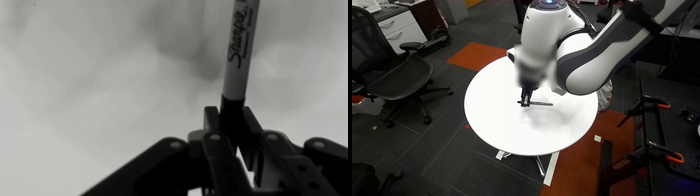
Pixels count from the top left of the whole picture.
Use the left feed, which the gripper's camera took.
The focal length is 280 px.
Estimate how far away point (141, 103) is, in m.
0.231
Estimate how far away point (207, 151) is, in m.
0.116
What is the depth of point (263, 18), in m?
0.194
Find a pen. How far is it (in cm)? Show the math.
Pixel: (241, 32)
Opposite edges: (231, 27), (255, 31)
Size in the image = √((255 − 231)² + (31 − 27)²) = 24 px
Real size ≈ 1.1 cm
Distance from the camera = focal length × real size ÷ size in the image = 280 × 1.1 ÷ 24 = 12.8 cm
